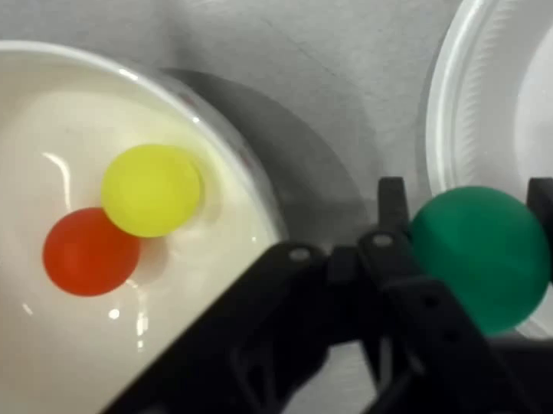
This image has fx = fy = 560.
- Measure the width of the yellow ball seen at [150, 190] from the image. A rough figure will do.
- around 0.04 m
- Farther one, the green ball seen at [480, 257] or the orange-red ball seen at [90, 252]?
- the orange-red ball
